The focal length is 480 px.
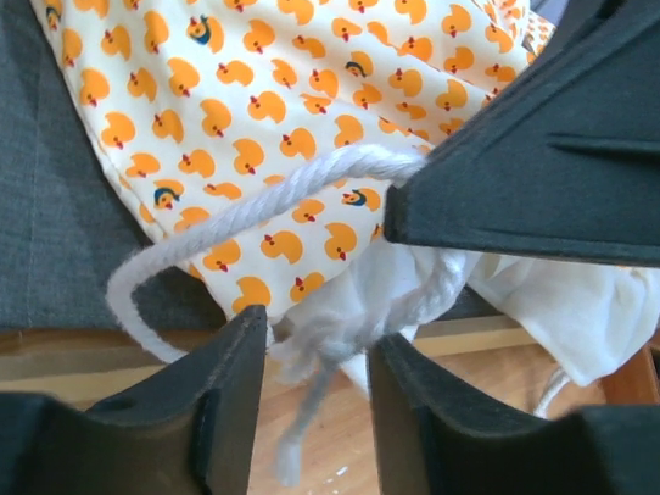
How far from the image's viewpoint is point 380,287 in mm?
216

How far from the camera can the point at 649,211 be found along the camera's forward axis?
102mm

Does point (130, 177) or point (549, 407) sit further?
point (549, 407)

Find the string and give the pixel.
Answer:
[274,202]

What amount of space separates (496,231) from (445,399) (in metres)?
0.035

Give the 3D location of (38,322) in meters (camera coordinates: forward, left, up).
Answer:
(0.198, 0.125, -0.032)

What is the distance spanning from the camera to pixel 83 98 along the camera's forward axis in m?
0.214

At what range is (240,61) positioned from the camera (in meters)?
0.218

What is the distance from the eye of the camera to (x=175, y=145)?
0.722ft

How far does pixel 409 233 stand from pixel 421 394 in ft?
0.099

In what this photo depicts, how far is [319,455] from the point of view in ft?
0.991

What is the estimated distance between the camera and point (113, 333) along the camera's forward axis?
0.706ft

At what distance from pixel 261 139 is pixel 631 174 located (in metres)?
0.153

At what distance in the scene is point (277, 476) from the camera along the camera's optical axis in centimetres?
27.8

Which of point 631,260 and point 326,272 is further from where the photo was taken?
point 326,272

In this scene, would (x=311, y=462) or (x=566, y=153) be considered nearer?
(x=566, y=153)

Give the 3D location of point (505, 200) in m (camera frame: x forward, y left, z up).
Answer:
(0.095, -0.035, 0.009)

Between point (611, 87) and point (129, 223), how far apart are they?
0.212 m
